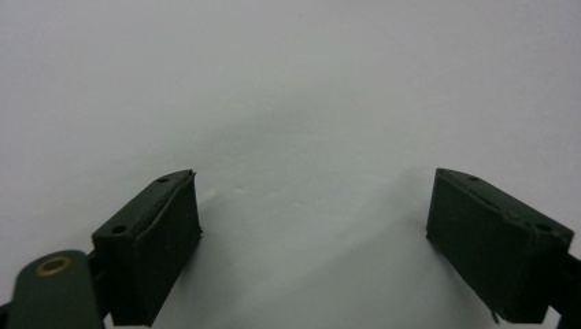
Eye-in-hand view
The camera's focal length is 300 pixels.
Compare the depth of the spot at pixel (x=274, y=196) and the spot at pixel (x=485, y=106); which is closer to the camera? Tell me briefly.
Answer: The spot at pixel (x=274, y=196) is nearer.
What is the direct line distance between the spot at pixel (x=274, y=196) and the spot at pixel (x=365, y=82)? Tell me briefly.
Answer: roughly 7.0 centimeters
Find the distance between the spot at pixel (x=536, y=36) and the camera. Tell me briefly.
Answer: Somewhere near 15.7 centimeters.
In the actual world, the spot at pixel (x=14, y=130) is how far from the spot at pixel (x=450, y=135)? Tell me briefly.
Answer: They're about 17.9 centimeters apart.
Estimate how far from the lens the spot at pixel (x=14, y=130) is. Tell me briefly.
Answer: Roughly 12.0 centimeters from the viewpoint.
Estimate the camera's range to the spot at pixel (x=365, y=82). Tell me briefly.
Answer: About 13.7 centimeters from the camera.
The spot at pixel (x=270, y=143) — depth? Tell me briefly.
Answer: Depth: 11.9 centimeters.
